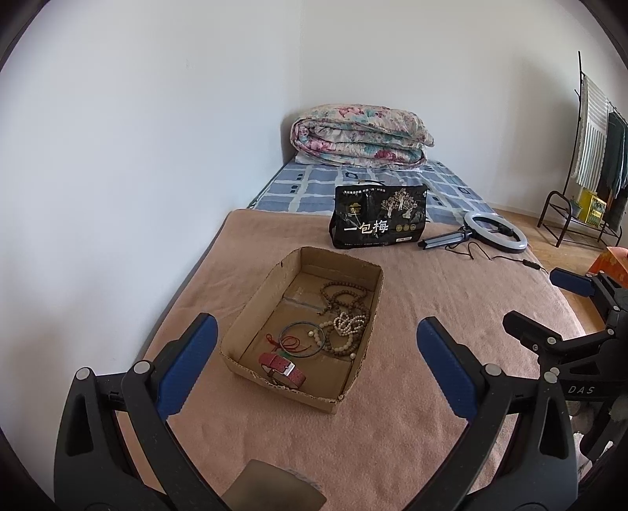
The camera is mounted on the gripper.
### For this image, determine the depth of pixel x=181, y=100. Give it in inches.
14.4

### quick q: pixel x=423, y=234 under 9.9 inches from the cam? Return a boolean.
False

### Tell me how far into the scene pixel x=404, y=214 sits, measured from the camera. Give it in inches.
22.0

